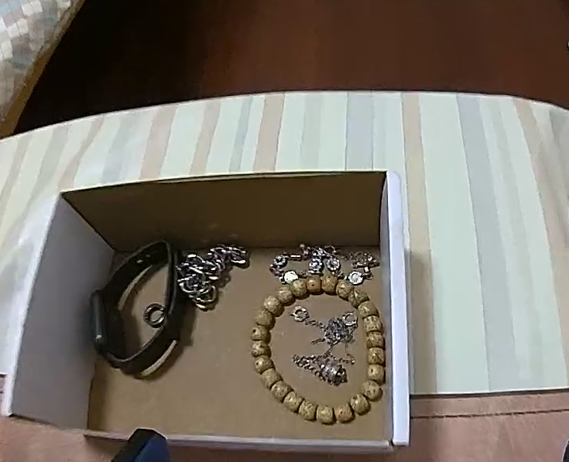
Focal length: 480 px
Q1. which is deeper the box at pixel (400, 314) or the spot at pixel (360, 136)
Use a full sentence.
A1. Between the box at pixel (400, 314) and the spot at pixel (360, 136), the one lying at greater depth is the spot at pixel (360, 136).

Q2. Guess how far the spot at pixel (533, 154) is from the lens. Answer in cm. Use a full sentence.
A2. The camera is separated from the spot at pixel (533, 154) by 29.0 cm.

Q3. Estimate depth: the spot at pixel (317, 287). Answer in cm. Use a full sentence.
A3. The spot at pixel (317, 287) appears at a camera distance of 25.9 cm.

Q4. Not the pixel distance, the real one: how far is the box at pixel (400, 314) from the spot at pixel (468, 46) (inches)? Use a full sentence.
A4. From the box at pixel (400, 314) to the spot at pixel (468, 46) it is 39.6 in.

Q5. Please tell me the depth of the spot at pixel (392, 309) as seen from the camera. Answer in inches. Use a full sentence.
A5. The spot at pixel (392, 309) lies at roughly 7.0 in from the camera.

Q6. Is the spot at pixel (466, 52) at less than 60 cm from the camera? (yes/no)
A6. No

